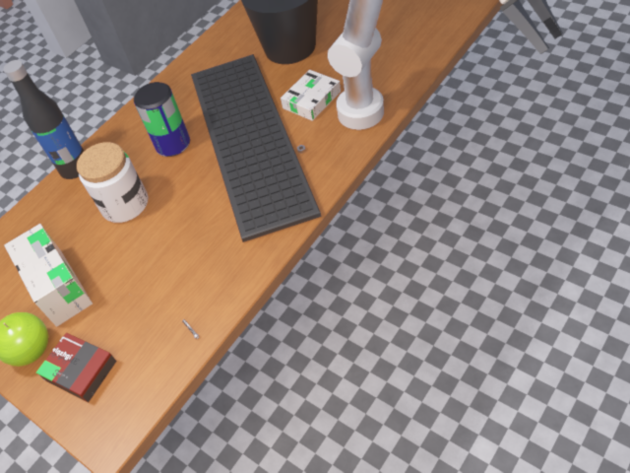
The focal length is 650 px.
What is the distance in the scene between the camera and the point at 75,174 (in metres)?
1.14

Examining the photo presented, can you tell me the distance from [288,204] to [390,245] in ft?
2.44

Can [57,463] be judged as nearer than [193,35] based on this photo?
Yes

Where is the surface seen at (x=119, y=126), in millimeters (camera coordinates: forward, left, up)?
(1219, 372, 209)

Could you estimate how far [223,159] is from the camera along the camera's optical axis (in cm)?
110.6

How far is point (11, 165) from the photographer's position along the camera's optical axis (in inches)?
83.26

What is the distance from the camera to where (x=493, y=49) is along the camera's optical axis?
7.005 ft

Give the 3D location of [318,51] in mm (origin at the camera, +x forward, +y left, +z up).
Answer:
(1272, -6, 361)

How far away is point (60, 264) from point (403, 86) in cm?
66.3

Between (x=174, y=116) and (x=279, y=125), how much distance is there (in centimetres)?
18.2

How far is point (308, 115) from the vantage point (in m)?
1.15

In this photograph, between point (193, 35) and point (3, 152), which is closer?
point (3, 152)

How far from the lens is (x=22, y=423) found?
61.02 inches

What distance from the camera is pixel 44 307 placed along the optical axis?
925mm

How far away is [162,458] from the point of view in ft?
4.78

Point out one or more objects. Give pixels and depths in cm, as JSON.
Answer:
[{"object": "keyboard", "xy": [253, 150], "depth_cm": 111.4}, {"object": "bottle", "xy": [46, 122], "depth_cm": 104.6}, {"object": "box", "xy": [310, 95], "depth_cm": 116.0}, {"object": "can", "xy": [161, 118], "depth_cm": 107.7}]

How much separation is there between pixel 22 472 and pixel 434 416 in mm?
955

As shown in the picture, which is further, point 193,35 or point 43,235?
point 193,35
